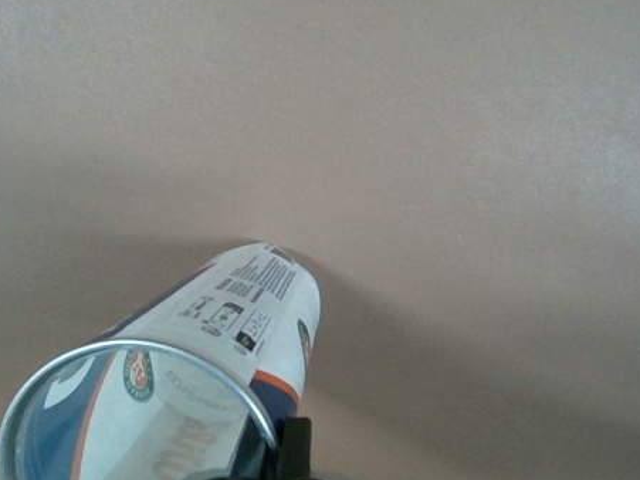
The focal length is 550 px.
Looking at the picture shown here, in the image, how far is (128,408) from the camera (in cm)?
20.3

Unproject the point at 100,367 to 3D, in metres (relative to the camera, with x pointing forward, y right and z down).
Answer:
(0.197, -0.080, 0.046)

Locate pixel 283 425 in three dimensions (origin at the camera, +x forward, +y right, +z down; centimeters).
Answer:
(15.7, -1.1, 5.4)

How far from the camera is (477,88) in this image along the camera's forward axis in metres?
0.319

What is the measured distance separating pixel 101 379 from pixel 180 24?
0.704 feet

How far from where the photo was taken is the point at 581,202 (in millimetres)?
325

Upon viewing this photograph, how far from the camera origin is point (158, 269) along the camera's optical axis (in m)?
0.340

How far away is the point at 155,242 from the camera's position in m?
0.338

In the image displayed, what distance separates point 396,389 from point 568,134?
0.184 meters

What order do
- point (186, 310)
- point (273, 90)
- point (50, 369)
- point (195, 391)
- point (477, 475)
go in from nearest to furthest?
point (50, 369) < point (186, 310) < point (195, 391) < point (273, 90) < point (477, 475)

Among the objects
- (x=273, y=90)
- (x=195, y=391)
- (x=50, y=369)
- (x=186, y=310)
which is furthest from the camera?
(x=273, y=90)

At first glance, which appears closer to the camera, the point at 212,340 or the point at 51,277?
the point at 212,340

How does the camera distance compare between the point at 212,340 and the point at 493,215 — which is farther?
the point at 493,215

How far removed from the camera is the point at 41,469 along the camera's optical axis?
15.7 cm

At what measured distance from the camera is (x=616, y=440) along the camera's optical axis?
34.4cm

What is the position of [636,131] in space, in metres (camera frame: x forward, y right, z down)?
(0.319, 0.181, -0.062)

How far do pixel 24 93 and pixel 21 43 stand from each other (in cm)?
2.8

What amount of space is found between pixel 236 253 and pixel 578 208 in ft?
0.661

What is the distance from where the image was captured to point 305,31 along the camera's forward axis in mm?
319

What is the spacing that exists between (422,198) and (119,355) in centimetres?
19.4

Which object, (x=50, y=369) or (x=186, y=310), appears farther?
(x=186, y=310)

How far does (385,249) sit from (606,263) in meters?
0.132

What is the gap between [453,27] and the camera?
12.41 inches
